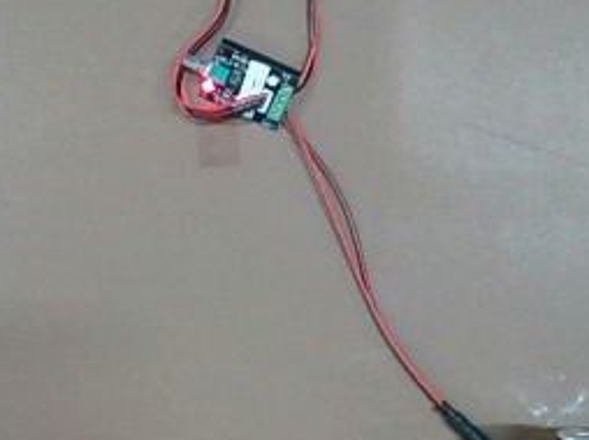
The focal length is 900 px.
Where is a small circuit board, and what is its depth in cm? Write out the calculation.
Location: (237, 72)
Edge pixels: (206, 65), (289, 102)
Span in pixels = √((289 − 206)² + (102 − 65)²) = 91 px
Physical span ≈ 5.1 cm
Distance = focal length × physical span ÷ span in pixels = 900 × 5.1 ÷ 91 = 50.4 cm
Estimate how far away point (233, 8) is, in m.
0.505
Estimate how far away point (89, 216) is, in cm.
52.5
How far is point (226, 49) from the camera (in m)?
0.502
